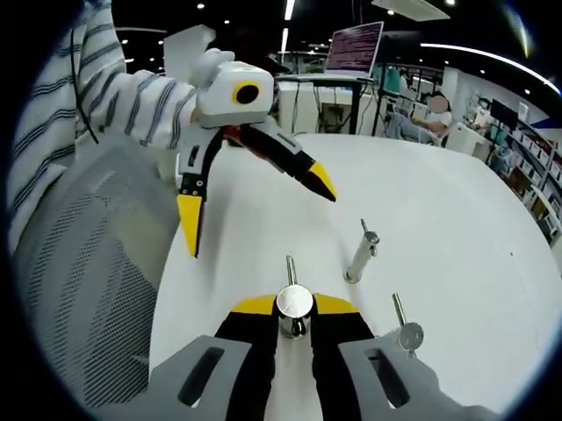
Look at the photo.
Is the point at (x=248, y=162) more distant from the camera than 5.5 in? Return JSON. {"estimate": true}
Please determine how far apart the point at (x=270, y=252) and the point at (x=165, y=328) are. Report lengths in inches. Return JSON. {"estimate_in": 5.5}
Tell me how far into the scene the point at (x=163, y=238) sits, measured from the camera. Report lengths in inches. Return JSON. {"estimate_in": 8.2}
the point at (x=210, y=101) vs the point at (x=270, y=252), which is further away
Return JSON. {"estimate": "point at (x=270, y=252)"}
Compute the depth of the point at (x=433, y=310) in camera coordinates. Report lengths in inches. Return JSON. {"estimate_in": 5.2}
Please estimate how far the point at (x=433, y=310) lies from the point at (x=174, y=323). Report lengths in inches. Return JSON. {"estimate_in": 10.3}
What's the straight distance from the point at (x=248, y=162) over to the point at (x=210, y=101) in inches? Return JSON. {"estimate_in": 8.3}
